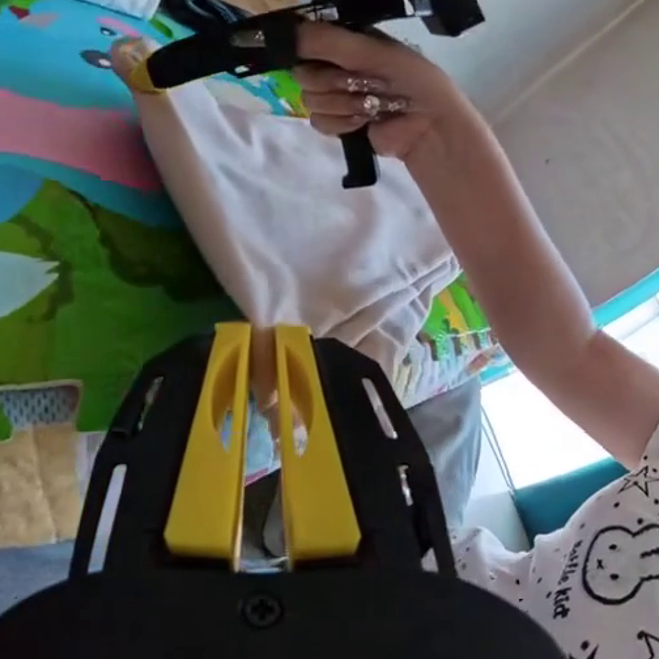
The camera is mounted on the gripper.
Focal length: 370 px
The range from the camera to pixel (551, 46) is 138.7 centimeters.
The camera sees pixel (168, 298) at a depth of 21.7 centimeters.
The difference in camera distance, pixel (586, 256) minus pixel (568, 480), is -25.0 centimeters.
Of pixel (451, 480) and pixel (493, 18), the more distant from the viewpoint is pixel (493, 18).
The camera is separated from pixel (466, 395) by 71.7 centimeters.
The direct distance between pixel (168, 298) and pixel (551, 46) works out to 223.6 centimeters.
